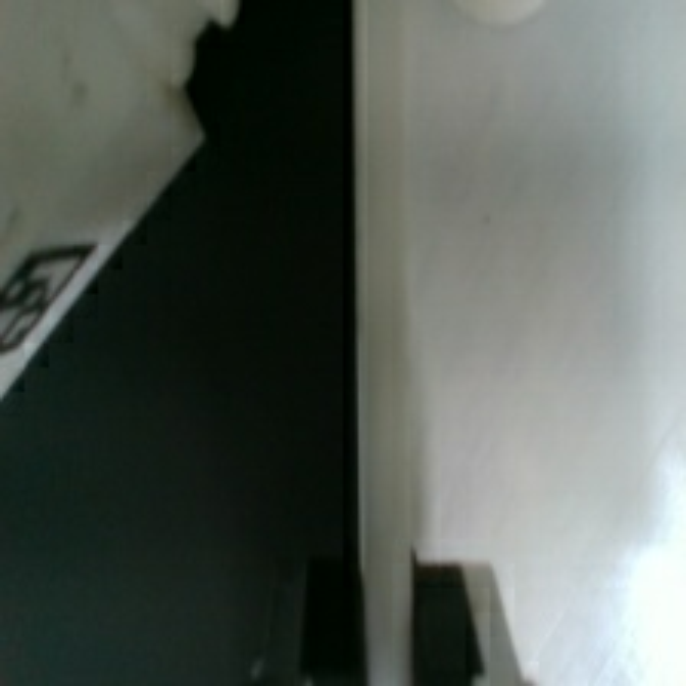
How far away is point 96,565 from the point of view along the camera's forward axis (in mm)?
108

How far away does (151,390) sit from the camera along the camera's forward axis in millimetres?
105

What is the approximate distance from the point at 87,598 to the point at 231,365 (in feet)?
0.145

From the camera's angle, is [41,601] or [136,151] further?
[41,601]

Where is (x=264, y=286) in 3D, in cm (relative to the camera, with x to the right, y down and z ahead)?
(-1.8, -0.6, 10.3)

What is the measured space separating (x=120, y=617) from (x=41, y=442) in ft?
0.091

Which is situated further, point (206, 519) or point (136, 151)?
point (206, 519)

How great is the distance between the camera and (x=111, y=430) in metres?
0.106

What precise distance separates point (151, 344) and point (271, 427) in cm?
2.7

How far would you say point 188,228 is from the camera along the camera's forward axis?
0.335ft

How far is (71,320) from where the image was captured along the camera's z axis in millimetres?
104

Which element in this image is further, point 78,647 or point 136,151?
point 78,647

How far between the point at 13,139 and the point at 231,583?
0.215ft

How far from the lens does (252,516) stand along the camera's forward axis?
107 mm

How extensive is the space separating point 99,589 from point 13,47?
2.76 inches

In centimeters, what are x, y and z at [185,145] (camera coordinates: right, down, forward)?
(-3.3, -2.2, 9.8)

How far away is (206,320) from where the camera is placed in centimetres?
10.4

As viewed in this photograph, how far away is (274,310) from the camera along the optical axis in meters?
0.103

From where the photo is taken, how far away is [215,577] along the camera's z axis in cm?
10.8

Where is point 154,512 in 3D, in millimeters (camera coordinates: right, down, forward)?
(-43, 22, 107)
